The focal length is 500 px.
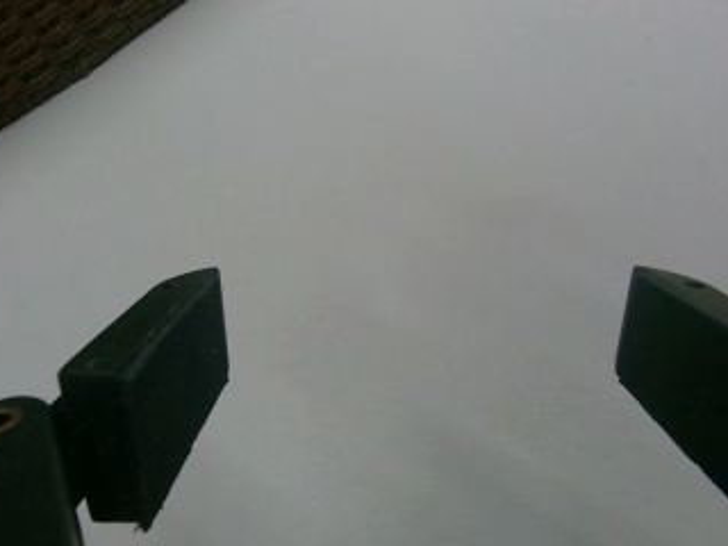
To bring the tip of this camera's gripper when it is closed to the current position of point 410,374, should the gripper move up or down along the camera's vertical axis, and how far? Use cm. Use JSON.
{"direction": "down", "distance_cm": 2.9}

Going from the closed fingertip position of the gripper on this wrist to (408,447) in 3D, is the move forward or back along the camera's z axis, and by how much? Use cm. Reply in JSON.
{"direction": "forward", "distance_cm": 5.8}

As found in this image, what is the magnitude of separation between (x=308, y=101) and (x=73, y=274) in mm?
153

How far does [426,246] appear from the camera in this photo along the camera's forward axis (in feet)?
0.703

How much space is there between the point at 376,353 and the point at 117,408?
0.133 m

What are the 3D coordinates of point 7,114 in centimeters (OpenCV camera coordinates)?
(-22.7, -10.1, 31.7)

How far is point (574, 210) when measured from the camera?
0.211 meters

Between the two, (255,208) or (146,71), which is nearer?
(255,208)

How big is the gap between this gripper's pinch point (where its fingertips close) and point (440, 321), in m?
0.085

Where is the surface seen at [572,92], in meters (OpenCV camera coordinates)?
(0.107, -0.093, 0.250)

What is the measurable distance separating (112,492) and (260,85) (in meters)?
0.274

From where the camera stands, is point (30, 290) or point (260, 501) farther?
point (30, 290)

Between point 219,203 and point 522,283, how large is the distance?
152 millimetres

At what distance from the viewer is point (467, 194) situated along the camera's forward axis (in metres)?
0.226

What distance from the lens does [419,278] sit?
20.7 cm

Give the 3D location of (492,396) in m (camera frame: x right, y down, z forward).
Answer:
(0.046, 0.044, 0.175)

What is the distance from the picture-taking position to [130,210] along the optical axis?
0.853ft

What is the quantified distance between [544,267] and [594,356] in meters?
0.041

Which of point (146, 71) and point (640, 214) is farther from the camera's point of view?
point (146, 71)

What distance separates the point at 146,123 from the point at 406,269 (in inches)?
7.65

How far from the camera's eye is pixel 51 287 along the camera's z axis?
24.1cm

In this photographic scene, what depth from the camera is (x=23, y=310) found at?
23.6cm

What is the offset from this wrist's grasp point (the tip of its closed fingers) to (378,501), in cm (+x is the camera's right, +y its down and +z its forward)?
(-0.6, 6.7, 5.0)

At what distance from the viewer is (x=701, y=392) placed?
0.078 metres

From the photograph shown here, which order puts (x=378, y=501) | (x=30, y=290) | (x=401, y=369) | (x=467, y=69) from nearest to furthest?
(x=378, y=501), (x=401, y=369), (x=30, y=290), (x=467, y=69)

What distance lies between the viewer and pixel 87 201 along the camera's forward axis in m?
0.270

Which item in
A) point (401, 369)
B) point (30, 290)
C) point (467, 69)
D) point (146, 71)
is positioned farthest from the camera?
point (146, 71)
